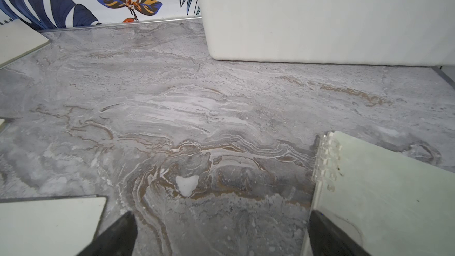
the notebook at column 405, row 207 side relative to gripper (left/right): right
